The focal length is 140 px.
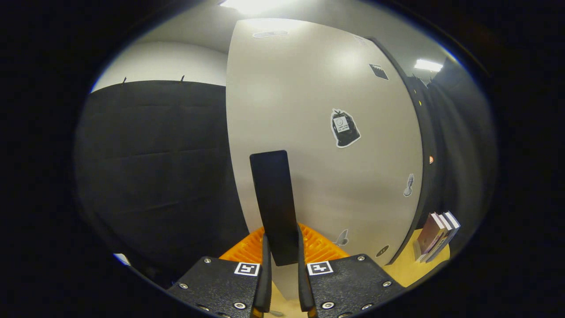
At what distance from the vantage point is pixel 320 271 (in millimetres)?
57
